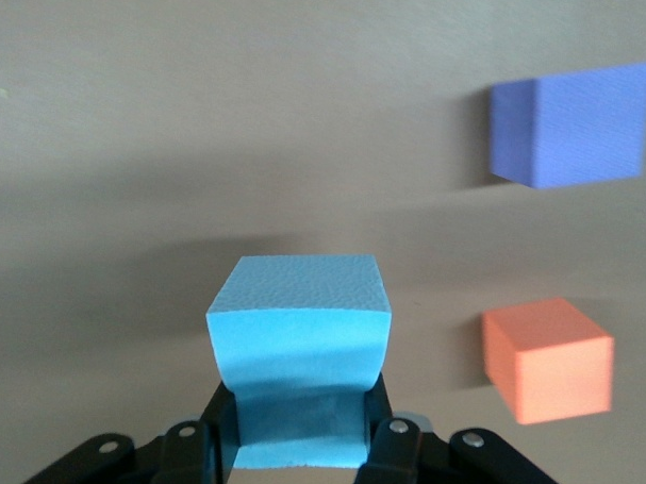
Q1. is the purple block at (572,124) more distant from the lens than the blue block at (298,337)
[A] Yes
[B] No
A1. [A]

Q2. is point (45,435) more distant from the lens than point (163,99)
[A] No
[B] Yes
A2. [B]

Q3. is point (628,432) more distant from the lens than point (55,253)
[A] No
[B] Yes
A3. [B]

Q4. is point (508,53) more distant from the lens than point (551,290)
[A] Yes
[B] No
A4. [B]

